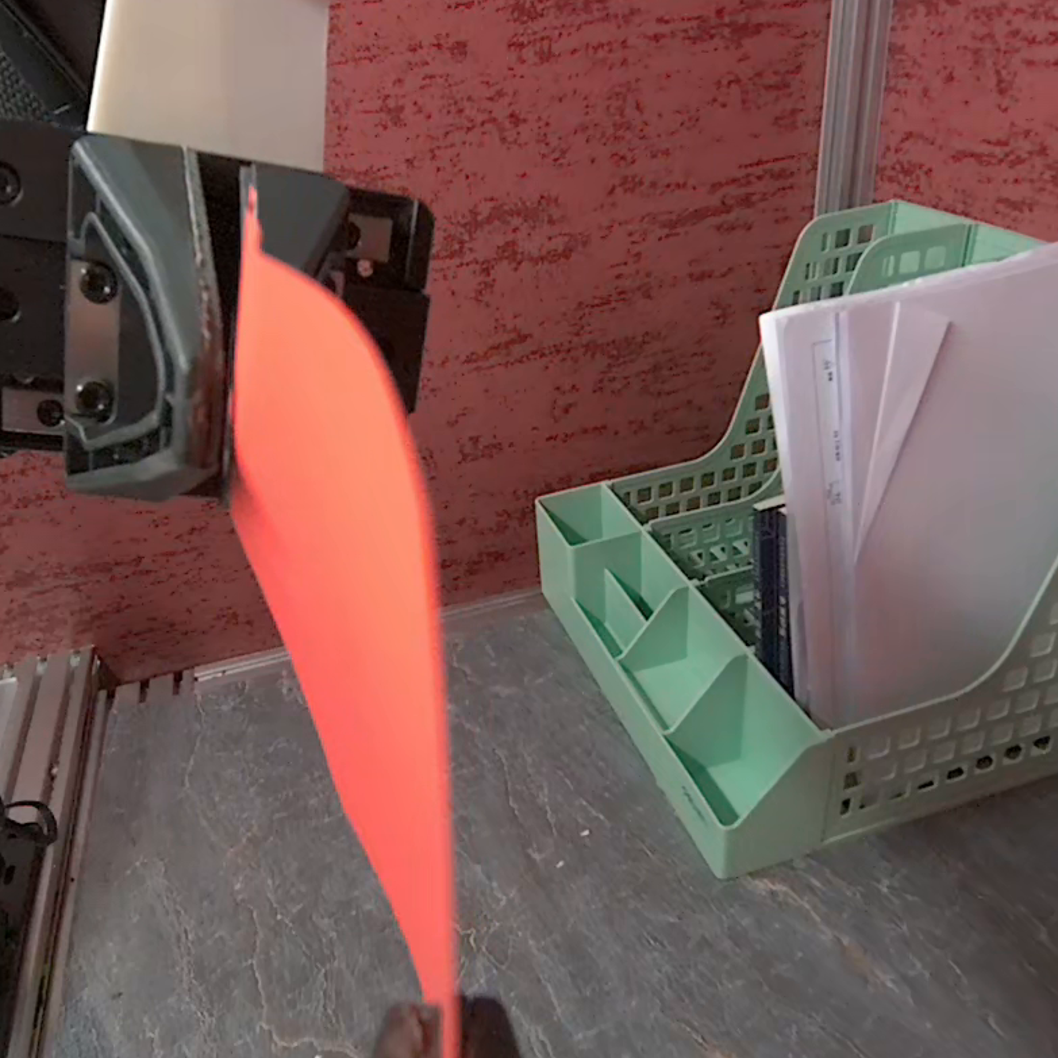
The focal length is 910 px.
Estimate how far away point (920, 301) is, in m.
0.500
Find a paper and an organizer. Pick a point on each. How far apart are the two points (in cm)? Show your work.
Paper: pixel (954, 393), depth ~ 51.5 cm
Organizer: pixel (783, 787), depth ~ 53.2 cm
Difference in the image plane ~ 23.1 cm
Depth difference = 53.2 - 51.5 = 1.7 cm
Distance = sqrt(difference in the image plane**2 + depth difference**2) = sqrt(23.1**2 + 1.7**2) = 23.2 cm
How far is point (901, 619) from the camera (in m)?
0.552
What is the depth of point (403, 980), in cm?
53.0
